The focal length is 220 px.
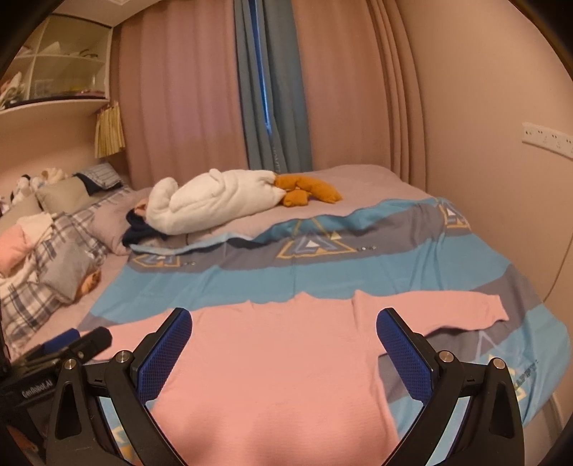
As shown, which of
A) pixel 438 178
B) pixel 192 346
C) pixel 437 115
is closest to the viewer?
pixel 192 346

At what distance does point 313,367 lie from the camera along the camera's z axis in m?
0.318

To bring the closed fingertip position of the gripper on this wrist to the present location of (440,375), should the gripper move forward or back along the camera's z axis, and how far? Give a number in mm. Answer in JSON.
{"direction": "back", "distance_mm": 73}

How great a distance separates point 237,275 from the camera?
1.975 feet

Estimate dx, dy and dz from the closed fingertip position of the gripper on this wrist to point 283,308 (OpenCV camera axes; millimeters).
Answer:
(-8, 96, 331)

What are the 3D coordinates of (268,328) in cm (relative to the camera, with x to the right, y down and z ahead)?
(-3.4, 16.1, 41.2)

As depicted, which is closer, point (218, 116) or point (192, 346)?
point (192, 346)

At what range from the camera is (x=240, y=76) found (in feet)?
3.619

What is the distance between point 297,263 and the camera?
617 mm

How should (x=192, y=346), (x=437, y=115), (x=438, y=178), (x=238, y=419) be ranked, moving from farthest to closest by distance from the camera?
(x=438, y=178) → (x=437, y=115) → (x=192, y=346) → (x=238, y=419)

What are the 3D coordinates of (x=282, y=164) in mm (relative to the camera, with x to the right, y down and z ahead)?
(-24, -534, 1377)

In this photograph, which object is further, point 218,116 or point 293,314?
point 218,116

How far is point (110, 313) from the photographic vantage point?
1.530 ft

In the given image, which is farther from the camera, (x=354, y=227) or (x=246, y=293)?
(x=354, y=227)

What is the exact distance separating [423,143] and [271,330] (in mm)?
1614

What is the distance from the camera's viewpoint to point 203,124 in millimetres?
1289

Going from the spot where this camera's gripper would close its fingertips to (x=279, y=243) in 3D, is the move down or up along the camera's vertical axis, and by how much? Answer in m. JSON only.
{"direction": "up", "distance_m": 0.045}

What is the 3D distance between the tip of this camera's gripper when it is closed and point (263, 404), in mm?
245

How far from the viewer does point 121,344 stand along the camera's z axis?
37.2cm

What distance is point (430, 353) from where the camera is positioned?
2.62 inches

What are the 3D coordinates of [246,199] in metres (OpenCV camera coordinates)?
(-0.147, -0.172, 0.793)

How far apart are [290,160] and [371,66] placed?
2.984 feet

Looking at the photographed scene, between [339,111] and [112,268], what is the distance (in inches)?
60.47

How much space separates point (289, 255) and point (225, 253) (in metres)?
0.207

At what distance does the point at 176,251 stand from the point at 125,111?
1394 mm

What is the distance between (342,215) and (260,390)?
55.6cm

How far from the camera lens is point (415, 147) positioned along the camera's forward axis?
1276 millimetres
